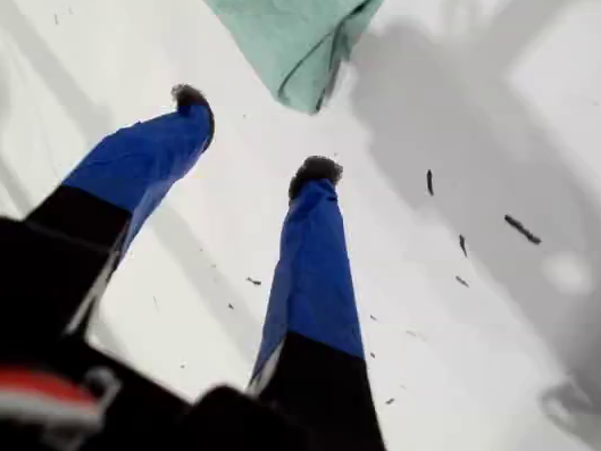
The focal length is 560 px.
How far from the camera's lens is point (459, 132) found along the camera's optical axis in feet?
0.656

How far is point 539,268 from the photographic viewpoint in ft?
0.659

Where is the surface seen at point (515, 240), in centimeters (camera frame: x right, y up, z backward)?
(7.7, -0.5, -20.2)

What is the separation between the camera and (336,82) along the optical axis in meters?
0.222

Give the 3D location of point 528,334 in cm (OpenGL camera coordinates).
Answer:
(8.6, -4.1, -21.3)

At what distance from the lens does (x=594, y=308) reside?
195 mm

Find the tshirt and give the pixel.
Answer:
(299, 9)

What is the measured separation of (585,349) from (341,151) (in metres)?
0.118

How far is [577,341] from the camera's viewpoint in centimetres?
20.3

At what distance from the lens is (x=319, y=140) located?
0.241 m

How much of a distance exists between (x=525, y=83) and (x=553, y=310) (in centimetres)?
8.2

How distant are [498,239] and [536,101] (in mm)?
52

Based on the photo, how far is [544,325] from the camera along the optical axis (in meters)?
0.208

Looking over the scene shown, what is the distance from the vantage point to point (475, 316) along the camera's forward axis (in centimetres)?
22.3
